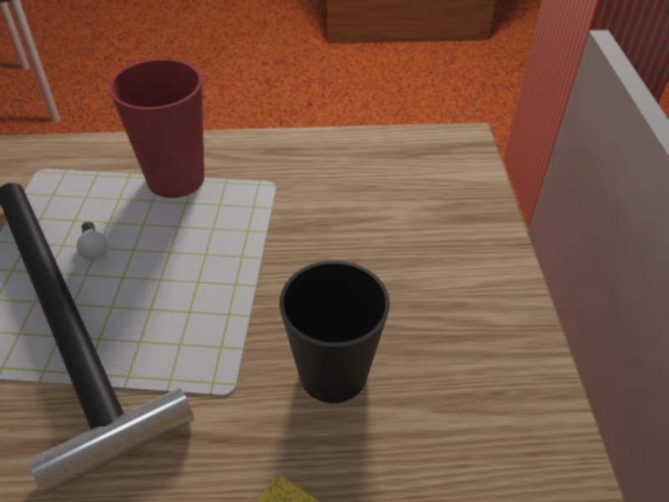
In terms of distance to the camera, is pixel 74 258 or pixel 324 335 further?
pixel 74 258

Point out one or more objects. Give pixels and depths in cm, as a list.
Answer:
- bulb [91, 243]: 59.7 cm
- hammer [82, 367]: 50.6 cm

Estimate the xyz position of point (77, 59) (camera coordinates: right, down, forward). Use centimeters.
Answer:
(-97.1, -72.2, 254.0)

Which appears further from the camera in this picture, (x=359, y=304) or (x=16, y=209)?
(x=16, y=209)

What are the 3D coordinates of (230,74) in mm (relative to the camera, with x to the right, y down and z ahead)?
(-384, -653, 2484)

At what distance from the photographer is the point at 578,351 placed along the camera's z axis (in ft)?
2.512

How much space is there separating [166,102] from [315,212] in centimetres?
18.3

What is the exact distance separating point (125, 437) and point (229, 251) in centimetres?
20.9

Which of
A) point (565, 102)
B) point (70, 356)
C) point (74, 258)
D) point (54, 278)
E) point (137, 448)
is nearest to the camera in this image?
point (137, 448)

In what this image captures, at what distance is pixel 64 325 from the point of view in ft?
1.749

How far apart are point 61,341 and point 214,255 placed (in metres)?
0.155

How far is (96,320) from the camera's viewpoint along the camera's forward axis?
1.866ft

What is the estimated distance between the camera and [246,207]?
668mm

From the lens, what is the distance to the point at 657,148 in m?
0.581

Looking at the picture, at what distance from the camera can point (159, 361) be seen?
0.542m

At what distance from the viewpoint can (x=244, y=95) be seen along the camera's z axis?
7.833 ft

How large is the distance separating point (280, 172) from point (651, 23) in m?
1.173

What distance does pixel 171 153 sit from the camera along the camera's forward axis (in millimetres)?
628
